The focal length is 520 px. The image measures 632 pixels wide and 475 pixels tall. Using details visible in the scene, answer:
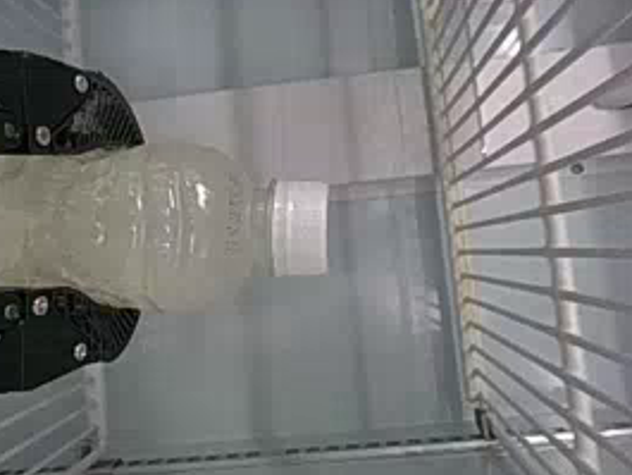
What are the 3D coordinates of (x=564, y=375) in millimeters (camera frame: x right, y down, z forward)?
(102, 57, 215)

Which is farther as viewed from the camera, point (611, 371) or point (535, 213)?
point (611, 371)

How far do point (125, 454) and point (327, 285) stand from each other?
19.9 centimetres

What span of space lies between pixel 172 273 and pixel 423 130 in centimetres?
28.7

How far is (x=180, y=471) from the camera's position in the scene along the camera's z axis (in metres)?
0.36

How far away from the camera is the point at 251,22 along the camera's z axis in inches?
16.31

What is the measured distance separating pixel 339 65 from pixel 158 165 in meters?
0.30

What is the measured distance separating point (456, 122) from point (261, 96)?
151 mm

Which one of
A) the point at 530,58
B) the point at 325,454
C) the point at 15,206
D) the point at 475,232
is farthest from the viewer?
the point at 475,232

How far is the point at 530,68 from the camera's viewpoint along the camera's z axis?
0.715 feet

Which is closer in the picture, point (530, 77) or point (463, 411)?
point (530, 77)

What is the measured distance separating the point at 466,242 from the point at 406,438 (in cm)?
14.5

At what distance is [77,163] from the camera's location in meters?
0.14

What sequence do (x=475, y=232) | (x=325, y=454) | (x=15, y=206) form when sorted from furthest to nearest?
(x=475, y=232), (x=325, y=454), (x=15, y=206)

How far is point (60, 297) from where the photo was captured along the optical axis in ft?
0.46

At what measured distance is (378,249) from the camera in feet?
1.34

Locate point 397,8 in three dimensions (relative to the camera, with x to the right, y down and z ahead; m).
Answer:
(0.065, -0.185, 0.410)

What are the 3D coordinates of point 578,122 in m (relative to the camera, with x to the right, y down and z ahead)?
(0.192, -0.084, 0.378)

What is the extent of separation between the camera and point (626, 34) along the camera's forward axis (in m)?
0.39

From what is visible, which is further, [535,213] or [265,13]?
[265,13]

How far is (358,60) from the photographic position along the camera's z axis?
0.41m

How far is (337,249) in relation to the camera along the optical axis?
411 millimetres

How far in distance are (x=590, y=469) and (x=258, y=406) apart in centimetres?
25.9
